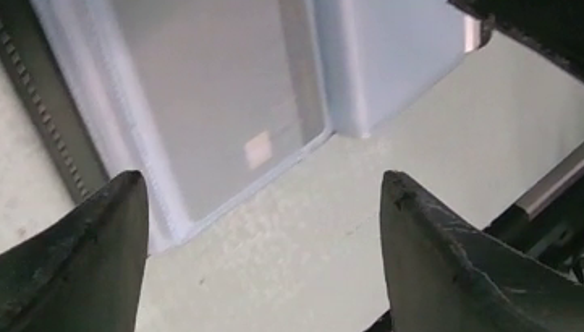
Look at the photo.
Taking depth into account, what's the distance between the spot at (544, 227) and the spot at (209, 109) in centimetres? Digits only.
24

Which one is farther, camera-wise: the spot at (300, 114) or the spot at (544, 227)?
spot at (544, 227)

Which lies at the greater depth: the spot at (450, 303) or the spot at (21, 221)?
spot at (21, 221)

